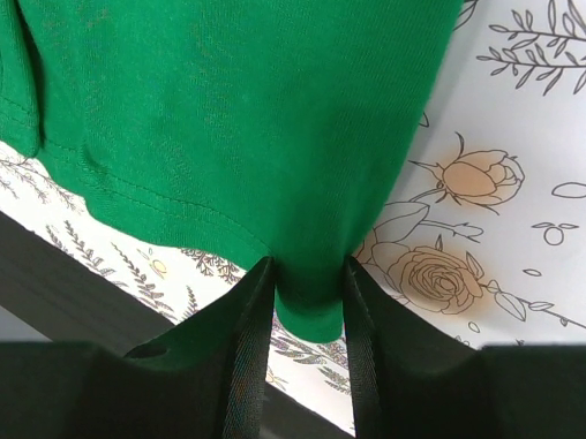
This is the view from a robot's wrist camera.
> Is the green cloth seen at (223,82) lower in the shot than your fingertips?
no
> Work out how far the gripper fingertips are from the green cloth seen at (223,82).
6.4 centimeters
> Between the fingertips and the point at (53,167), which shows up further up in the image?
the point at (53,167)
